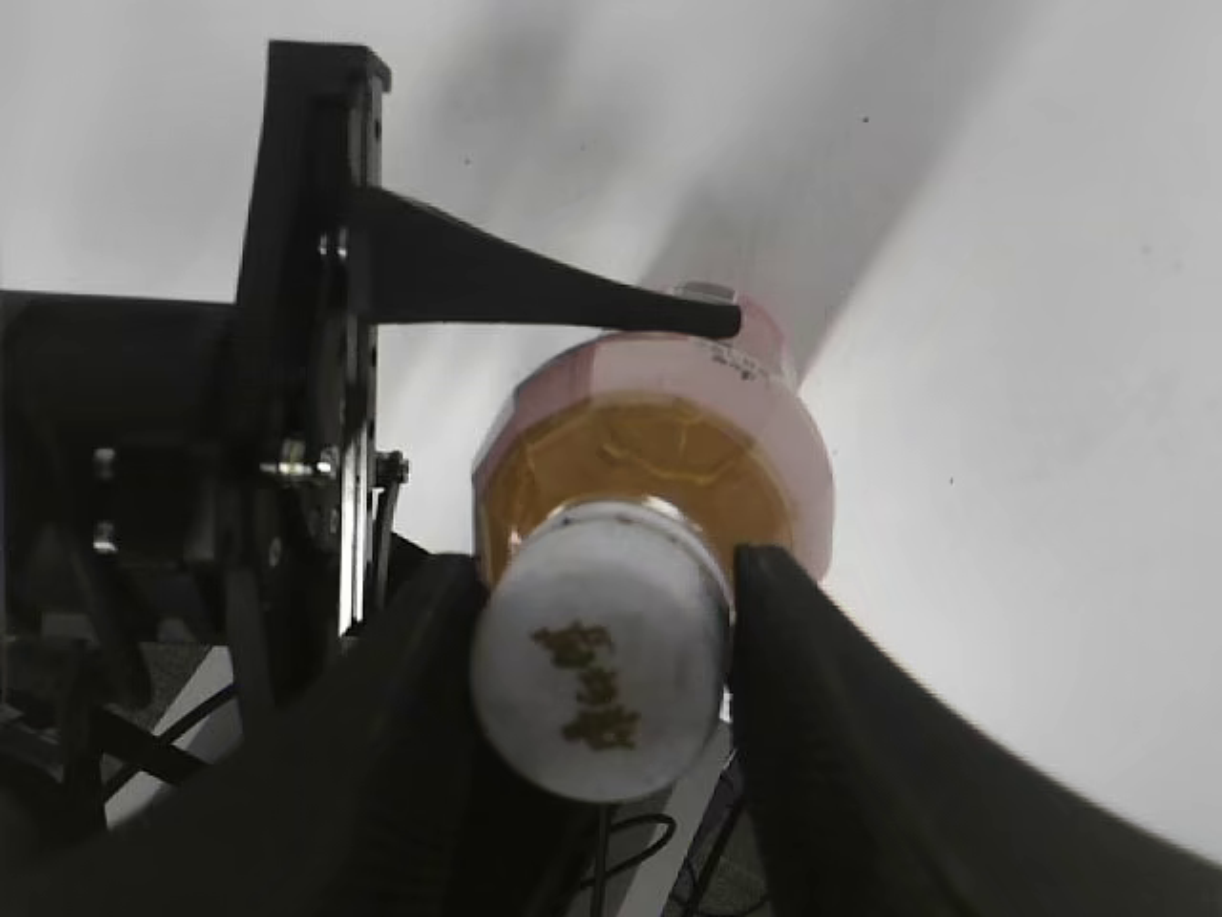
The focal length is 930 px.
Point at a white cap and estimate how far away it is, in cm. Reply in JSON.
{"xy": [604, 625], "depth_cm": 9.9}
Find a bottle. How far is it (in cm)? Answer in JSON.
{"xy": [652, 453], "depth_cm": 13.6}
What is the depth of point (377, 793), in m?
0.074
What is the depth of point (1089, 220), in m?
0.281
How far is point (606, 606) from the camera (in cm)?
9.9
